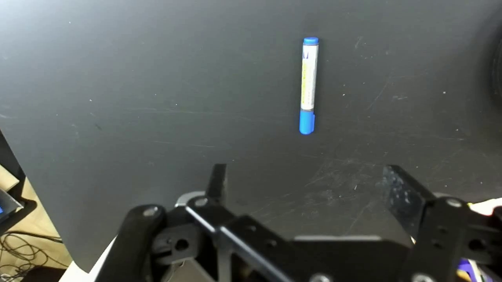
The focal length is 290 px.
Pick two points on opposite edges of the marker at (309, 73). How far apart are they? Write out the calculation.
Physical size ≈ 13.0 cm
Edge pixels: (306, 134), (311, 37)
Size in the image = √((311 − 306)² + (134 − 37)²) = 97 px
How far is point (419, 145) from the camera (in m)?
0.403
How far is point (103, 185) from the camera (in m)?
0.541
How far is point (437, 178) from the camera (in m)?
0.425
